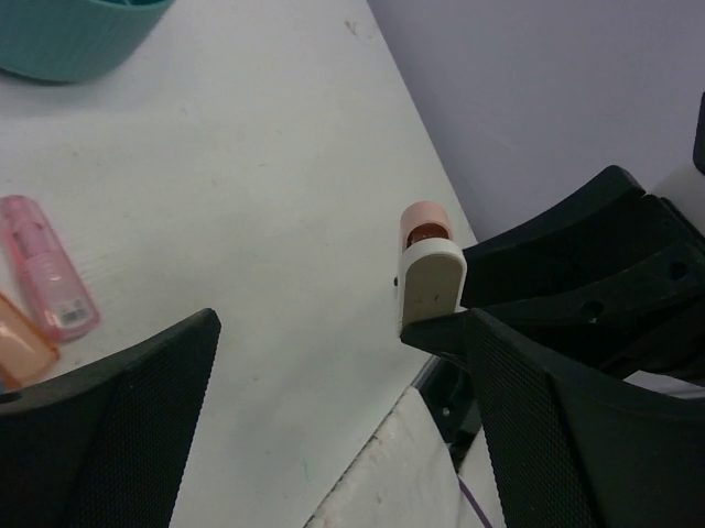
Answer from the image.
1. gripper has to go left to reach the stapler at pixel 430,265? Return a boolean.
False
